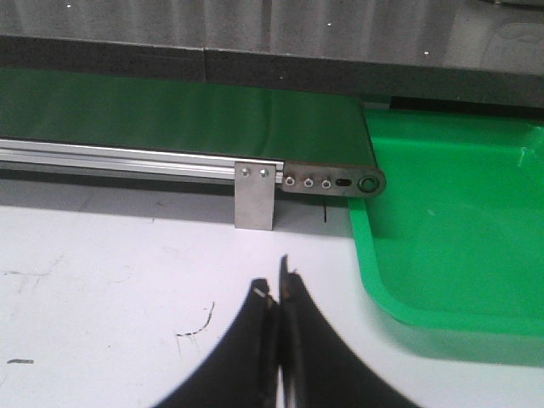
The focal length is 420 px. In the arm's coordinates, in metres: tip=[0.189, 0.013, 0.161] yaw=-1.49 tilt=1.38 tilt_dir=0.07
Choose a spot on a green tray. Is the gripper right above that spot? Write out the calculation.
Green tray: at (450, 241)
Where the gripper would land: below the picture
Error right in the picture ≈ 0.157 m
Error up in the picture ≈ 0.206 m
Picture right, in the arm's axes = (cos(yaw), sin(yaw)) = (cos(-1.49), sin(-1.49)) = (0.081, -0.997)
Picture up, in the arm's axes = (-sin(yaw), cos(yaw)) = (0.997, 0.081)
Move = error right × picture right + error up × picture up = 0.157 × (0.081, -0.997) + 0.206 × (0.997, 0.081) = (0.218, -0.140) m
Goal = tip + move = (0.189, 0.013) + (0.218, -0.140) = (0.407, -0.127) m
Distance to move = √(0.218² + (-0.140)²) = 0.259 m
Lined up (within 0.02 m)? 0.259 ≥ 0.02, so no
